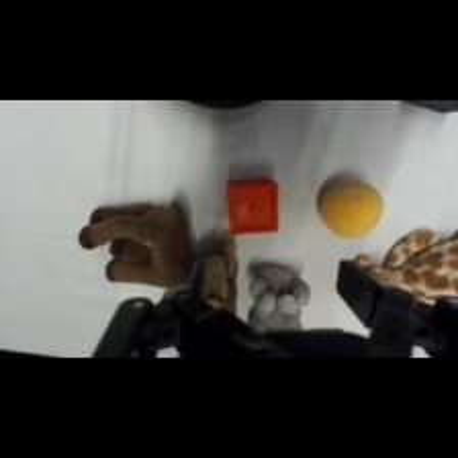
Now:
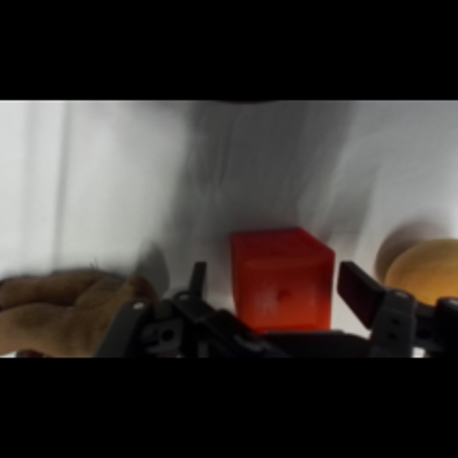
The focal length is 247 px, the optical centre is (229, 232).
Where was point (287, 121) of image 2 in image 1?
[257, 115]
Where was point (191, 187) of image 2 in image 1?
[203, 153]
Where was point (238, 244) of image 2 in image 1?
[229, 184]
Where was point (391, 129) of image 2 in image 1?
[318, 118]
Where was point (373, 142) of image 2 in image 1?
[308, 126]
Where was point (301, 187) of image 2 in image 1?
[267, 153]
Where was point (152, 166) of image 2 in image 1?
[182, 142]
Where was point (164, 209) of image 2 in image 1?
[189, 166]
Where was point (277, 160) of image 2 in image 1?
[252, 137]
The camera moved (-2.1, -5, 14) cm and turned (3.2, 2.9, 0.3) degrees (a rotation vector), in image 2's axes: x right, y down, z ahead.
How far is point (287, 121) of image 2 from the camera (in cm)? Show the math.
Match in image 1: (257, 115)
Lens distortion: small
Corrected for the turn = (257, 115) rotated by (-3.2, -2.9, -0.3) degrees = (243, 132)
Parallax in x = 243 - 287 = -44 px
Pixels from centre = 243 - 229 = 14 px
Depth = (focal length * move right - pixels from centre * move ahead) / parallax = (247 * (-2.1) - 14 * 14) / (-44) = (-518.7 - 196) / (-44) = -714.7 / (-44) = 16.2 cm
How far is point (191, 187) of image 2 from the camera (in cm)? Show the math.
Match in image 1: (203, 153)
Lens distortion: small
Corrected for the turn = (203, 153) rotated by (-3.2, -2.9, -0.3) degrees = (190, 168)
Parallax in y = 168 - 187 = -19 px
Pixels from centre = 168 - 232 = -64 px
Depth = (focal length * move down - pixels from centre * move ahead) / parallax = (247 * (-5) - (-64) * 14) / (-19) = (-1235 - (-896)) / (-19) = -339 / (-19) = 17.8 cm
